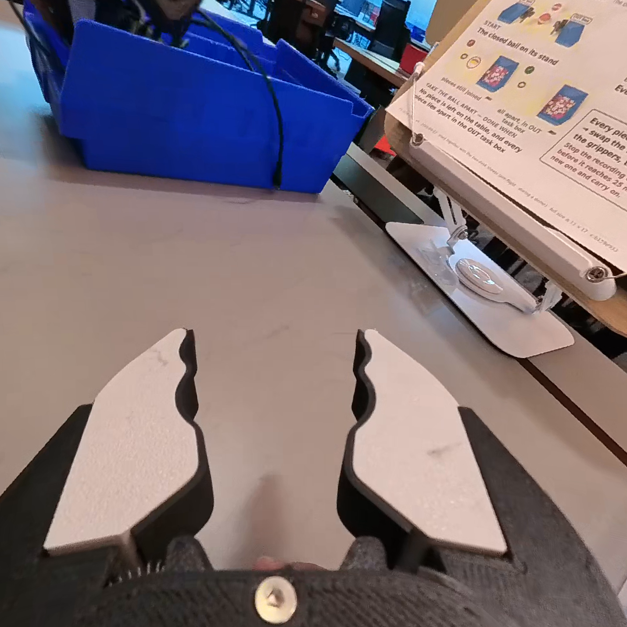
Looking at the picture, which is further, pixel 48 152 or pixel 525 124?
pixel 525 124

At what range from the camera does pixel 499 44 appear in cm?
36.1

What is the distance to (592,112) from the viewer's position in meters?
0.314

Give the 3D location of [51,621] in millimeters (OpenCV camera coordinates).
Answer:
(-38, 44, 42)

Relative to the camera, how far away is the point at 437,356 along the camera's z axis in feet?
1.035

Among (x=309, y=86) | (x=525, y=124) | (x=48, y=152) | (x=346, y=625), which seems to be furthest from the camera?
(x=309, y=86)

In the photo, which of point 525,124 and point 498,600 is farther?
point 525,124

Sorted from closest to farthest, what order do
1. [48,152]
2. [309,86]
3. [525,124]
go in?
[48,152], [525,124], [309,86]

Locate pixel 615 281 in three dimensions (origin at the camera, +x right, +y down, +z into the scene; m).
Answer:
(0.209, -0.019, 0.279)

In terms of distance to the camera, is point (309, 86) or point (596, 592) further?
point (309, 86)

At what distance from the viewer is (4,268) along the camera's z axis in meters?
0.192

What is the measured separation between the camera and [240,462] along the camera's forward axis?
169 millimetres

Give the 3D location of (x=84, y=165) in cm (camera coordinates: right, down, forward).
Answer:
(-19.9, -12.5, 30.0)

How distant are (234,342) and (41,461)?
0.535 ft

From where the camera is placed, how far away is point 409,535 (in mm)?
61

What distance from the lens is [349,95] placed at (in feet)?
1.407

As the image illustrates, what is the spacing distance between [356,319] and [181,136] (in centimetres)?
22.1

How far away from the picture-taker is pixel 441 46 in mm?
392

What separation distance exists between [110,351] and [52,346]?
2.8 cm

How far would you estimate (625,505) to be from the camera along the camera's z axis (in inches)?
10.76

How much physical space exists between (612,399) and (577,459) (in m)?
0.139

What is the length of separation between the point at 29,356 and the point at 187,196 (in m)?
0.218

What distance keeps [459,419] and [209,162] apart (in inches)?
13.52
